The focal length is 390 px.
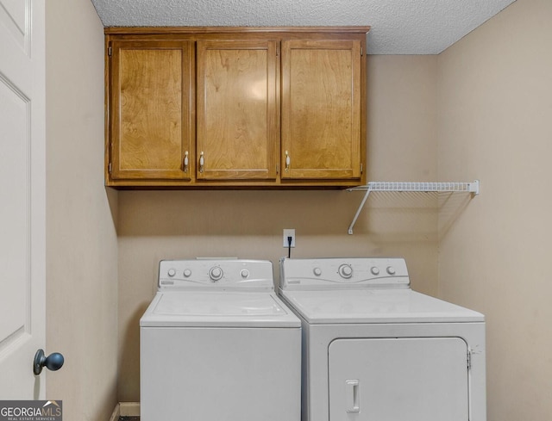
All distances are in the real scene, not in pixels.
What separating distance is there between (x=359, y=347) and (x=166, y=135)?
146cm

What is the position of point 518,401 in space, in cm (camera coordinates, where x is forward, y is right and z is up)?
(182, 113, -89)

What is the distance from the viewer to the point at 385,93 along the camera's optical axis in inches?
101

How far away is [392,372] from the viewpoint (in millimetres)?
1518

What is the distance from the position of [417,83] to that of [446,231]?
3.24ft

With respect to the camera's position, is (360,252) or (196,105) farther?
(360,252)

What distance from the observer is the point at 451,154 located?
7.91 ft

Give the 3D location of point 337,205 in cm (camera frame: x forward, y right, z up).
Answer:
(255, 40, 3)

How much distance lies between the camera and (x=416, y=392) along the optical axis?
1.52m

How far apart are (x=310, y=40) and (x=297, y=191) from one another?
0.90m

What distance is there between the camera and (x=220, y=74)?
2.14 meters

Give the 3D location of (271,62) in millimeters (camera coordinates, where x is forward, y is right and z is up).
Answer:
(2154, -26, 816)

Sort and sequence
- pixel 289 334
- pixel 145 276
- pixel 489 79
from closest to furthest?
pixel 289 334 < pixel 489 79 < pixel 145 276

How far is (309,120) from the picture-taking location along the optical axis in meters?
2.17

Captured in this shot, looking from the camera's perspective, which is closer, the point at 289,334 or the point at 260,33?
the point at 289,334

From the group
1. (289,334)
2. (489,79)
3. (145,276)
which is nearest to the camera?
(289,334)

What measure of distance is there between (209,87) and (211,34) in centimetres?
29

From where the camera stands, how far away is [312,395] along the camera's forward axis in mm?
1488

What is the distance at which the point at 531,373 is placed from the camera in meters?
1.73

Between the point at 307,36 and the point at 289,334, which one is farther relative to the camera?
the point at 307,36

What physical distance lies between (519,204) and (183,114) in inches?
68.6

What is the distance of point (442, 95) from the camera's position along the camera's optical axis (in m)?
2.52

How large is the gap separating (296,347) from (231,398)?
315 mm
